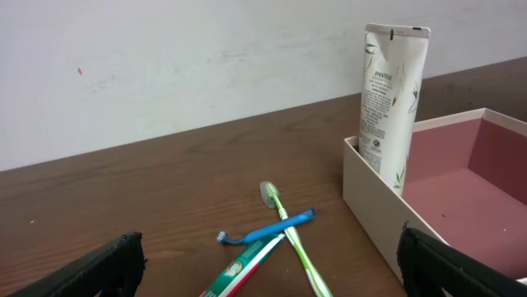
**From the camera's view, which way should the gripper move to reach the tube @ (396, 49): left or right?**
right

**If this image were split down the middle into two tiles, which tile would hold the tube, right or left?**
right

